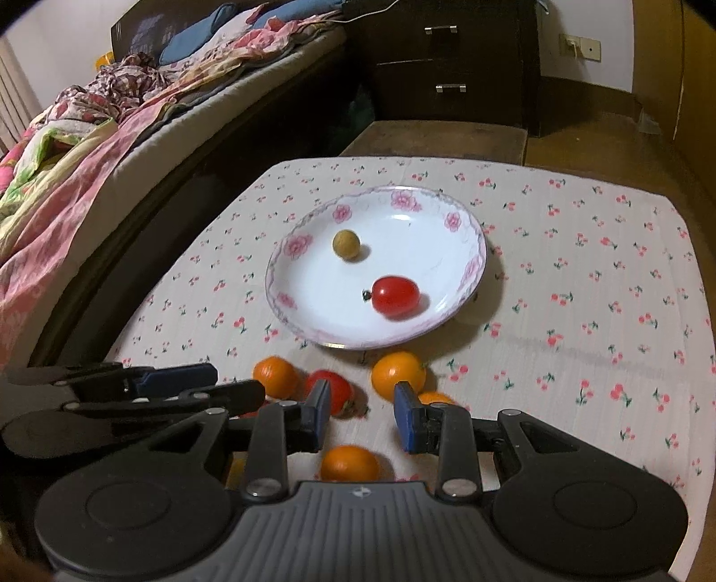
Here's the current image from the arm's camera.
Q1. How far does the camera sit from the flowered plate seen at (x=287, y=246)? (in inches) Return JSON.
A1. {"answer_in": 12.0}

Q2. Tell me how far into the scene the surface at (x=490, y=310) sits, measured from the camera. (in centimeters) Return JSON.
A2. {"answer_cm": 24.4}

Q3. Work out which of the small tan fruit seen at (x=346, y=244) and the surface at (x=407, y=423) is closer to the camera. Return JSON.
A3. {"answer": "surface at (x=407, y=423)"}

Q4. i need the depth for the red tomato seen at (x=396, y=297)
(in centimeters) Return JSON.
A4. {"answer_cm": 23.9}

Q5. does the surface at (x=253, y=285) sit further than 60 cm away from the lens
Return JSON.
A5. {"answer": false}

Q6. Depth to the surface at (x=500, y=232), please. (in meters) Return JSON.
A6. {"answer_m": 0.291}

